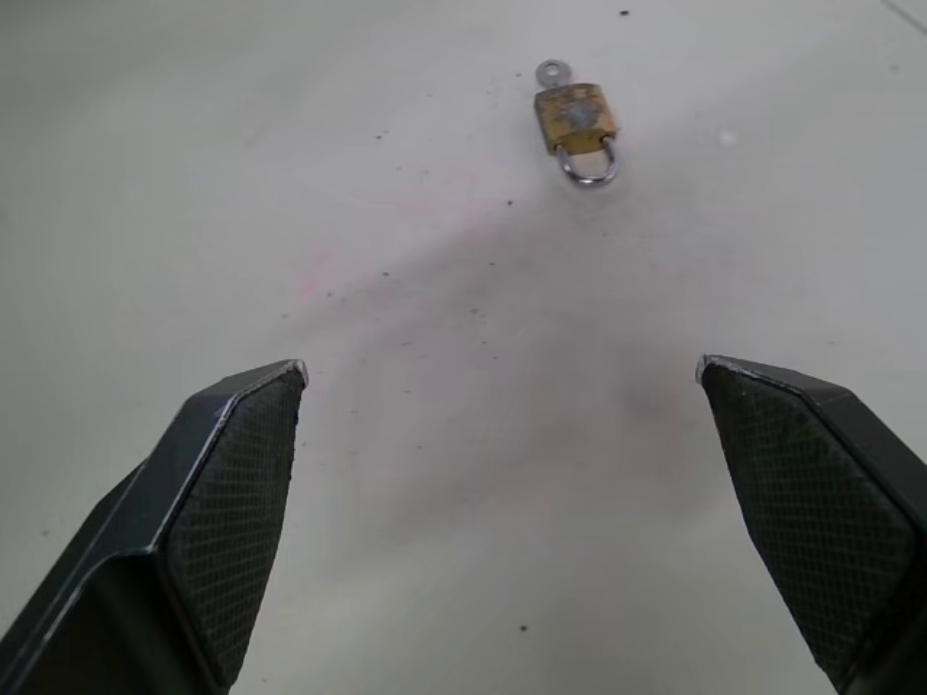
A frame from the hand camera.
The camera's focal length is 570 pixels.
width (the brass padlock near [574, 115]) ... 1.0 in.
